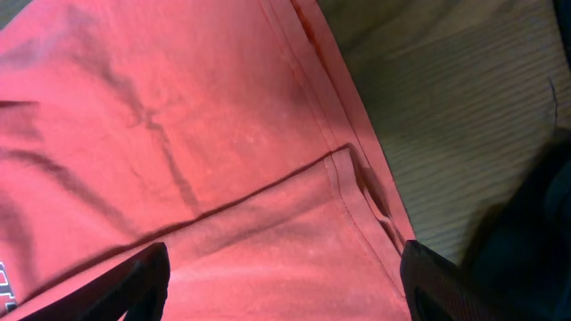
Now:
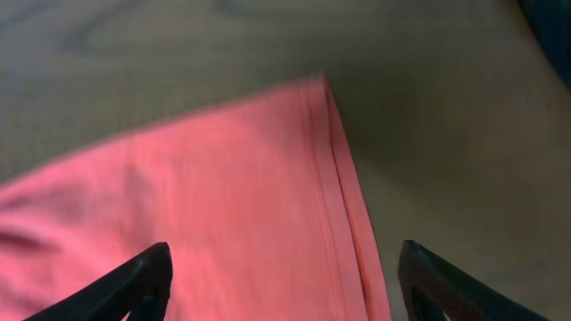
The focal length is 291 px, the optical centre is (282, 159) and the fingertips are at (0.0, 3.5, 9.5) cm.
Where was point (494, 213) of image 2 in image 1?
out of view
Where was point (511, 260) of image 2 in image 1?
out of view
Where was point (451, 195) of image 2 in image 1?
out of view
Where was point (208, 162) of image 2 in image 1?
out of view
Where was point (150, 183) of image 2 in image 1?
[91, 14]
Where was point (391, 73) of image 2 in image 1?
out of view
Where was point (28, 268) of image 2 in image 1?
[9, 125]
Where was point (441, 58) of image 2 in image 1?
out of view
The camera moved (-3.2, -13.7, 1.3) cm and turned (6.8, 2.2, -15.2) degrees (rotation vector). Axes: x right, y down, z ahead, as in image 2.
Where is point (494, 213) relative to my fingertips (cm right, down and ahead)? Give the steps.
Match in image 1: out of view, so can't triangulate
Estimated depth ≈ 18.4 cm
Right of the camera ≈ 13.6 cm
Down from the camera ≈ 3.5 cm
Offset = (right, down, depth) - fingertips = (13.6, 3.5, 18.4) - (0.0, 3.5, 9.5) = (13.6, 0.0, 8.9) cm
If I closed now, would that point be between the fingertips? no
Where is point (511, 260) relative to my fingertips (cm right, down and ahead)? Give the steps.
Match in image 1: out of view, so can't triangulate
Estimated depth ≈ 18.0 cm
Right of the camera ≈ 14.4 cm
Down from the camera ≈ 6.4 cm
Offset = (right, down, depth) - fingertips = (14.4, 6.4, 18.0) - (0.0, 3.5, 9.5) = (14.4, 2.9, 8.5) cm
If I closed now, would that point be between the fingertips? no
